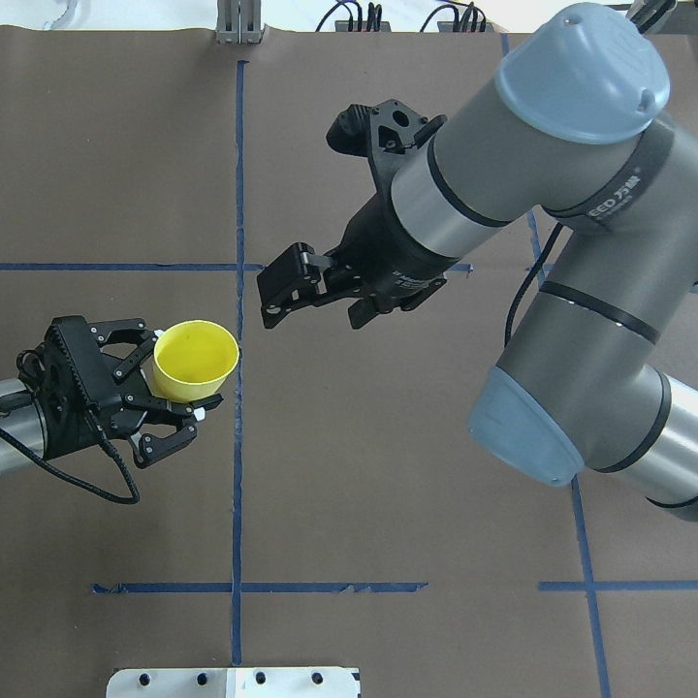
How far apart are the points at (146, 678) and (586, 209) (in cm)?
60.9
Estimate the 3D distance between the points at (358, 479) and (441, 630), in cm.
18.4
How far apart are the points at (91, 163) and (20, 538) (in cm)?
50.8
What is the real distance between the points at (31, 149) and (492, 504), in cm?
77.2
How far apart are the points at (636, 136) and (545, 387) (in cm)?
14.6
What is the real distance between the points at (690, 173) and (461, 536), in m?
0.513
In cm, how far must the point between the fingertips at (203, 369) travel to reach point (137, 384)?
8.0
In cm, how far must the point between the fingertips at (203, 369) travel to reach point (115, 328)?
9.7
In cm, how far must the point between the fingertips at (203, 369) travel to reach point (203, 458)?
17.0
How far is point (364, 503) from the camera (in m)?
0.790
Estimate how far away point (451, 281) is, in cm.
89.4
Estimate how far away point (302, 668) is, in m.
0.717
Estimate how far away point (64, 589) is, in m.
0.755
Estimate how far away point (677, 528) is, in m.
0.788
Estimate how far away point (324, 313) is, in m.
0.877
